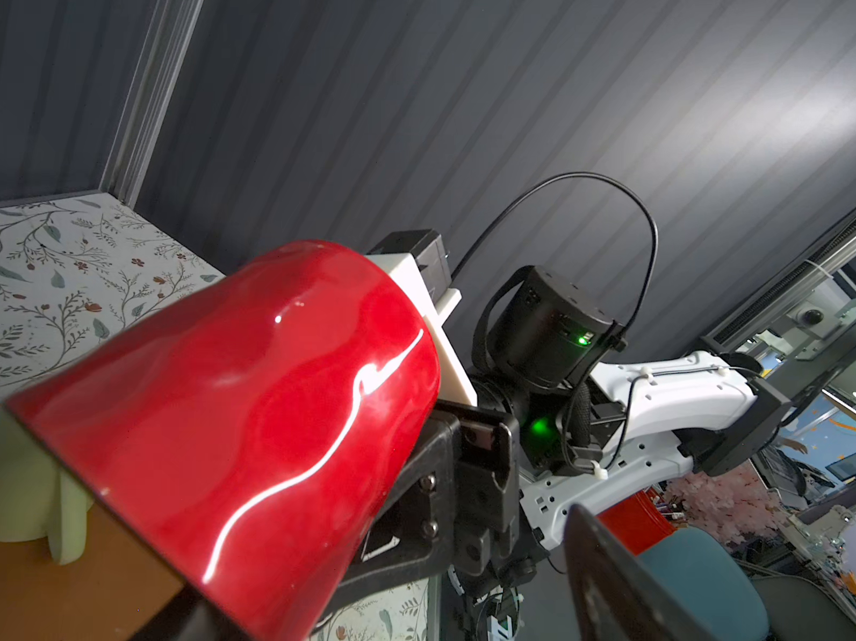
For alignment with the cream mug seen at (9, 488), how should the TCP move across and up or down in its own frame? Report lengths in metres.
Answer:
0.28 meters to the left, 0.12 meters down
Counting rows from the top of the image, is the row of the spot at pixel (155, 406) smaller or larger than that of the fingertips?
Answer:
smaller
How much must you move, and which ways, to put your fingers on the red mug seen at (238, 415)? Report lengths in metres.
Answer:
0.04 meters to the left, 0.04 meters up, 0.01 meters back
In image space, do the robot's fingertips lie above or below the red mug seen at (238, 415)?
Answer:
below
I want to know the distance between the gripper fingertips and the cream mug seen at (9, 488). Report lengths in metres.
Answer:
0.32 meters
